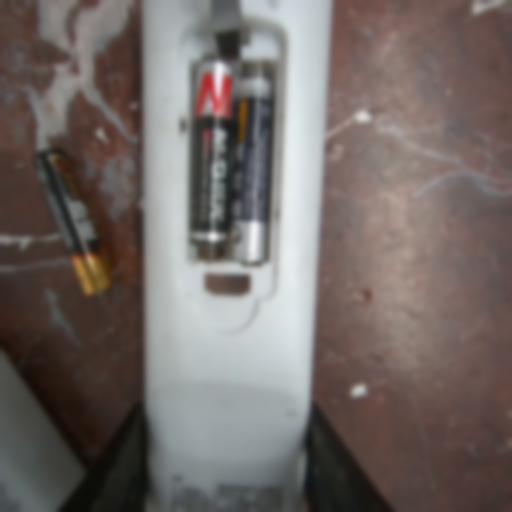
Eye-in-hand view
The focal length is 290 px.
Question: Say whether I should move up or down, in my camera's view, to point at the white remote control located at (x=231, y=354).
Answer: up

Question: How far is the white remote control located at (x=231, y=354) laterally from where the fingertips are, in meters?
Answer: right by 0.002 meters

